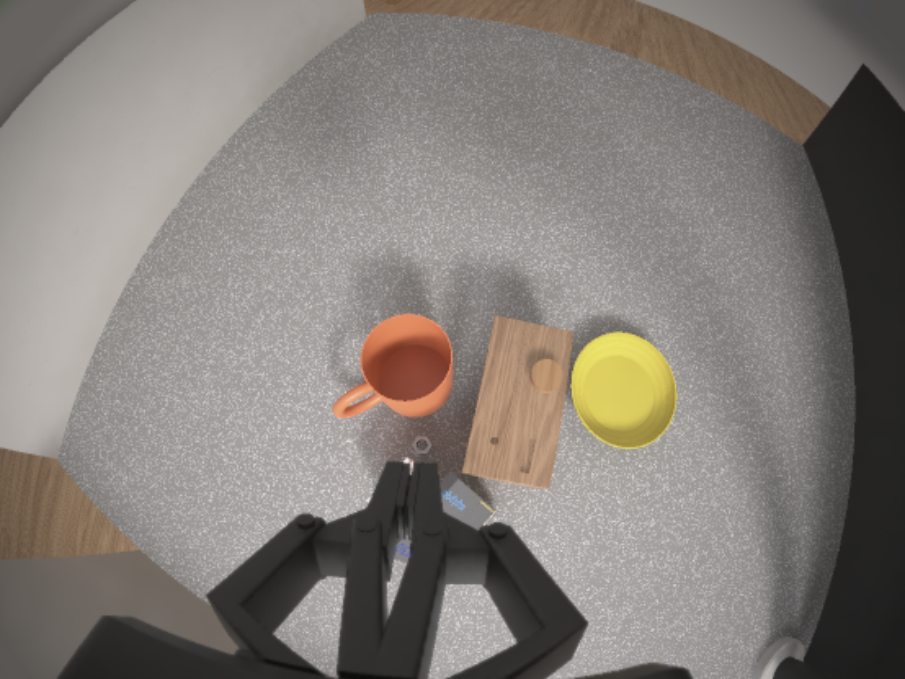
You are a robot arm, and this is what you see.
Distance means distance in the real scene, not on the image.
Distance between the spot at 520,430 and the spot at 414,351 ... 143mm
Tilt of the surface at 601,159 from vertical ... 90°
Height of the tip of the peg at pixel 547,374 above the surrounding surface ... 8mm
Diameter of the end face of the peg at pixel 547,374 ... 26mm
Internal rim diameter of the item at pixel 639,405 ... 116mm
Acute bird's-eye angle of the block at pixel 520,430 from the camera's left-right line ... 78°
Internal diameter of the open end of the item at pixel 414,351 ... 73mm
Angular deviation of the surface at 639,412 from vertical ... 89°
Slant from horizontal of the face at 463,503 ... 55°
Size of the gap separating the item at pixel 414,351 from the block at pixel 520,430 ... 26mm
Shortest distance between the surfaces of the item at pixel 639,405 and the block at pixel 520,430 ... 15mm
